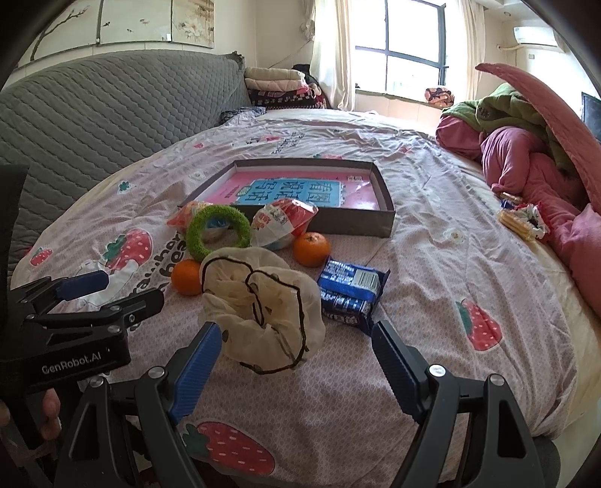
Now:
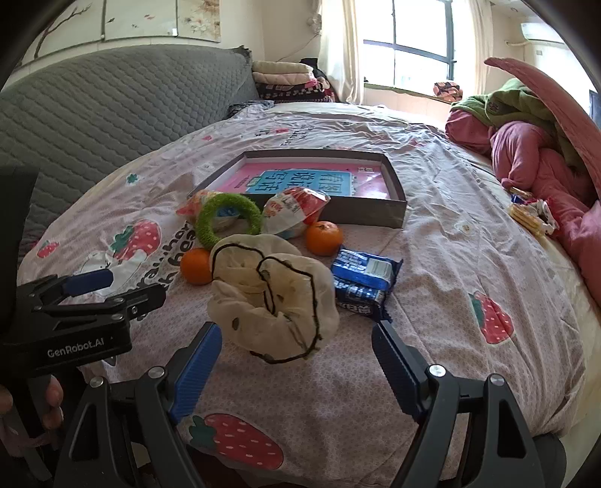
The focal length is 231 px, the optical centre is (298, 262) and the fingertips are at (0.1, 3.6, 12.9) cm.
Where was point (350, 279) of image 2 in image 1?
[337, 290]
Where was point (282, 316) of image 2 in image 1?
[270, 328]
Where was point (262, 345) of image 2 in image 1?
[251, 357]
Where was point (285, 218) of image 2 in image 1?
[274, 230]
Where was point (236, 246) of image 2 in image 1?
[225, 259]
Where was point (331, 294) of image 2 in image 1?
[317, 307]
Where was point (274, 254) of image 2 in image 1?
[262, 268]
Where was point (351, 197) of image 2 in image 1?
[339, 207]
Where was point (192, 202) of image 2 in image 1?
[183, 213]
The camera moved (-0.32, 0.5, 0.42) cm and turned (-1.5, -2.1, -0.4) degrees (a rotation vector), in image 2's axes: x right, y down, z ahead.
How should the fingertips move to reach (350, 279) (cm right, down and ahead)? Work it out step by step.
In image 1: (337, 290)
Lens distortion: small
With the camera's turn undone = (337, 290) rotated by (1.5, 2.1, 0.4) degrees = (345, 284)
Parallax in x = 345 - 350 = -5 px, too small to triangulate
Depth by eye ≈ 18.3 cm
Right of the camera = (x - centre x) * depth / focal length = (350 - 298) * 18.3 / 231 = 4.1 cm
Down from the camera = (y - centre y) * depth / focal length = (279 - 262) * 18.3 / 231 = 1.3 cm
Offset = (right, down, depth) - fingertips = (4.1, 1.3, 18.3) - (0.1, 3.6, 12.9) = (4.0, -2.3, 5.4) cm
If I closed now, would that point be between the fingertips? no
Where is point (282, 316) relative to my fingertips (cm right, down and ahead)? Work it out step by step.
In image 1: (270, 328)
Lens distortion: small
With the camera's turn undone = (270, 328) rotated by (1.5, 2.1, 0.4) degrees = (278, 321)
Parallax in y = 321 - 316 = 5 px, too small to triangulate
Depth by eye ≈ 14.7 cm
Right of the camera = (x - centre x) * depth / focal length = (282 - 298) * 14.7 / 231 = -1.0 cm
Down from the camera = (y - centre y) * depth / focal length = (316 - 262) * 14.7 / 231 = 3.4 cm
Offset = (right, down, depth) - fingertips = (-1.0, 3.4, 14.7) - (0.1, 3.6, 12.9) = (-1.1, -0.2, 1.8) cm
If I closed now, would that point be between the fingertips? no
